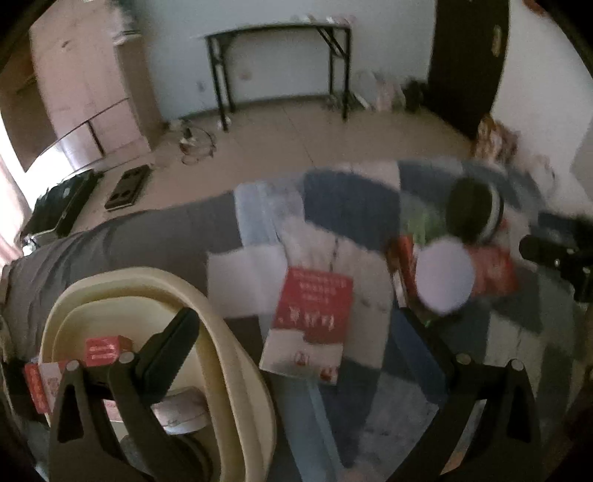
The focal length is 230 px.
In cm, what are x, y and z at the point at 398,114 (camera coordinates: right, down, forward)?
(90.1, -109.3, 152.1)

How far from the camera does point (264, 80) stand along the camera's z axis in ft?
4.622

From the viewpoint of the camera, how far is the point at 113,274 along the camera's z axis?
17.3cm

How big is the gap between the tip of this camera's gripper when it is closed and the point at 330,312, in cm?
4.7

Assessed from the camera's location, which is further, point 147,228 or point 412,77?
point 412,77

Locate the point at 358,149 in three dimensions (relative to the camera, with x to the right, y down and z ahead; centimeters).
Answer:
(37.9, -54.3, 117.5)

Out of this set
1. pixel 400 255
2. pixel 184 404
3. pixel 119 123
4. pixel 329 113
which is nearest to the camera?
pixel 184 404

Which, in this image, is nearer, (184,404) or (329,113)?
(184,404)

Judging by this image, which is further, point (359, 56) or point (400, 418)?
point (359, 56)

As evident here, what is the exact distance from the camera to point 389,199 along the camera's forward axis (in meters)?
0.239

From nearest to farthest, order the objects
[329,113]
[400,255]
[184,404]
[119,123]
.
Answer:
[184,404]
[400,255]
[119,123]
[329,113]

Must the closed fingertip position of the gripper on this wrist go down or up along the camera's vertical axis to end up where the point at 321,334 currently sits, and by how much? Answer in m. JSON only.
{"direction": "down", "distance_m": 0.030}

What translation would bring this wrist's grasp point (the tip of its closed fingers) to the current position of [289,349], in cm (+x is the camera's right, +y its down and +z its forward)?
(-0.1, 3.9, 1.7)

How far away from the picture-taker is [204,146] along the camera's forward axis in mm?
1233

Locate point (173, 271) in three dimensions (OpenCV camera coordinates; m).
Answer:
(-0.119, 0.027, 0.206)

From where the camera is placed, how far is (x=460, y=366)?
0.183 ft

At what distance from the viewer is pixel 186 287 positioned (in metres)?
0.167

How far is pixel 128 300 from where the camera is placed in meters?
0.169

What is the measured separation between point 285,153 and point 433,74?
1.812 m

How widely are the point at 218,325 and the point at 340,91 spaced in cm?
198.4

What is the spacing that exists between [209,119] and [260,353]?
1.778m

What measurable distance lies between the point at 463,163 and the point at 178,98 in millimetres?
1878

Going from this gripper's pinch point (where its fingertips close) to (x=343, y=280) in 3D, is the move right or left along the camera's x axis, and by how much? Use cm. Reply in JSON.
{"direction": "right", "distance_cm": 4.3}

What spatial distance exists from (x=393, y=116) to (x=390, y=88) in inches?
9.87

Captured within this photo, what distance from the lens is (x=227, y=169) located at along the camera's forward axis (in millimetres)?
1078

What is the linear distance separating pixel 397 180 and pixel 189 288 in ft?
0.854

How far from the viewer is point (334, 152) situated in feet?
3.791
